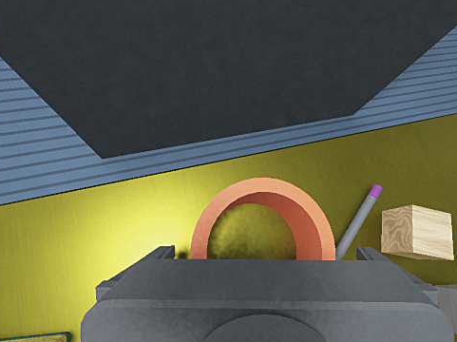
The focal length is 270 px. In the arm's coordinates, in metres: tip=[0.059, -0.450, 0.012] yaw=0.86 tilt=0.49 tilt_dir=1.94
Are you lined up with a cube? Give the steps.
Cube: pixel (417, 233)
Going straight down, the gripper lands at: (245, 251)
Offset right in the picture ≈ 0.132 m
Offset up in the picture ≈ 0.016 m
Picture right, in the arm's axes = (cos(yaw), sin(yaw)) = (cos(0.86), sin(0.86)) = (0.652, 0.758)
Picture up, in the arm's axes = (-sin(yaw), cos(yaw)) = (-0.758, 0.652)
Move = offset right × picture right + offset up × picture up = 0.132 × (0.652, 0.758) + 0.016 × (-0.758, 0.652) = (0.074, 0.110) m
New position = tip + move = (0.059, -0.450) + (0.074, 0.110) = (0.133, -0.340) m
Length of the move = √(0.074² + 0.110²) = 0.133 m
Lined up (within 0.02 m)? 0.133 ≥ 0.02, so no
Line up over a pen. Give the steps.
Pen: pixel (357, 221)
Going straight down, the gripper lands at: (245, 251)
Offset right in the picture ≈ 0.098 m
Offset up in the picture ≈ 0.027 m
Picture right, in the arm's axes = (cos(yaw), sin(yaw)) = (cos(0.86), sin(0.86)) = (0.652, 0.758)
Picture up, in the arm's axes = (-sin(yaw), cos(yaw)) = (-0.758, 0.652)
Move = offset right × picture right + offset up × picture up = 0.098 × (0.652, 0.758) + 0.027 × (-0.758, 0.652) = (0.043, 0.092) m
New position = tip + move = (0.059, -0.450) + (0.043, 0.092) = (0.102, -0.358) m
Length of the move = √(0.043² + 0.092²) = 0.102 m
Lined up already (within 0.02 m)? 0.102 ≥ 0.02, so no
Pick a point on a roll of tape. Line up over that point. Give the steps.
Roll of tape: pixel (283, 203)
Going straight down, the gripper lands at: (245, 251)
Offset right in the picture ≈ 0.022 m
Offset up in the picture ≈ 0.035 m
Picture right, in the arm's axes = (cos(yaw), sin(yaw)) = (cos(0.86), sin(0.86)) = (0.652, 0.758)
Picture up, in the arm's axes = (-sin(yaw), cos(yaw)) = (-0.758, 0.652)
Move = offset right × picture right + offset up × picture up = 0.022 × (0.652, 0.758) + 0.035 × (-0.758, 0.652) = (-0.012, 0.039) m
New position = tip + move = (0.059, -0.450) + (-0.012, 0.039) = (0.047, -0.411) m
Length of the move = √((-0.012)² + 0.039²) = 0.041 m
Lined up already (within 0.02 m)? 0.041 ≥ 0.02, so no
